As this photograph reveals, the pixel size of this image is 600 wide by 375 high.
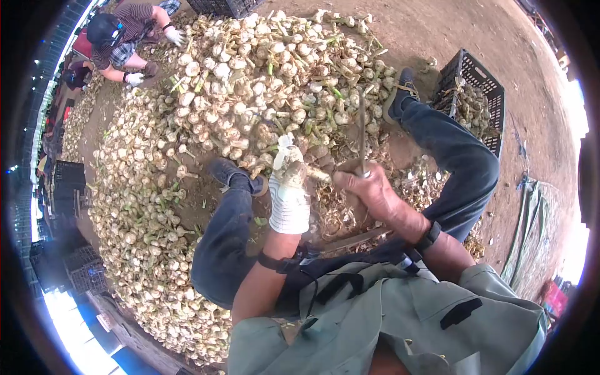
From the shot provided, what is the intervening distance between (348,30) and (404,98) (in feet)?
1.609

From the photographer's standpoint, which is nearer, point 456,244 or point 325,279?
point 456,244

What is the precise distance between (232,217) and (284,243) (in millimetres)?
251

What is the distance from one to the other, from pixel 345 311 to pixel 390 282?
0.095m

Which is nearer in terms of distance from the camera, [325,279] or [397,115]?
[325,279]

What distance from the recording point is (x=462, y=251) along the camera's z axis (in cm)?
24.8

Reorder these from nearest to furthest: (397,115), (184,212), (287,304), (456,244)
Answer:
1. (456,244)
2. (287,304)
3. (397,115)
4. (184,212)

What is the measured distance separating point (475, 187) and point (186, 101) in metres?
0.917

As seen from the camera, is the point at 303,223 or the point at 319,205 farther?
the point at 319,205

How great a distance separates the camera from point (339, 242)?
710 mm

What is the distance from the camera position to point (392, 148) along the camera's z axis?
2.250 feet

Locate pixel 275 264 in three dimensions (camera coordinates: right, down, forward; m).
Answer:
(-0.045, 0.140, 0.298)

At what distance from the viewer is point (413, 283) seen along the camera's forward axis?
0.261 metres

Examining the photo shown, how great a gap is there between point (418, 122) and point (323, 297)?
0.602 m

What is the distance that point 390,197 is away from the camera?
0.281m

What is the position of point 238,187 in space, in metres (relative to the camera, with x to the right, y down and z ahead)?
(-0.211, 0.023, 0.613)

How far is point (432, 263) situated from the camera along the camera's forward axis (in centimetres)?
27.9

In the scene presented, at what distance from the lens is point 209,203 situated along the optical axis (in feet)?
2.599

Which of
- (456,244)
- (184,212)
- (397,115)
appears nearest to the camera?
(456,244)

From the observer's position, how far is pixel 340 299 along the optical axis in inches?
13.87

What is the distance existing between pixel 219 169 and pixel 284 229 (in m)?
0.545

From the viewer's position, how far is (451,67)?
531 millimetres

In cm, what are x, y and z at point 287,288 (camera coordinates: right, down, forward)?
(-3.5, 25.1, 39.8)
